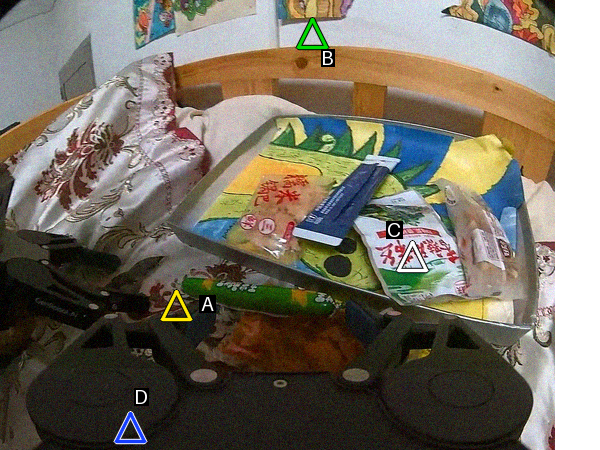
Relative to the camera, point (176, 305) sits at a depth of 0.208 m.
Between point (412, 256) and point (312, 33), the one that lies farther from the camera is point (312, 33).
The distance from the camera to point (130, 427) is 0.033 m.
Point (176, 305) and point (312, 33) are 0.465 m apart.
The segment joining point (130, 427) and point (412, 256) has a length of 0.198 m.
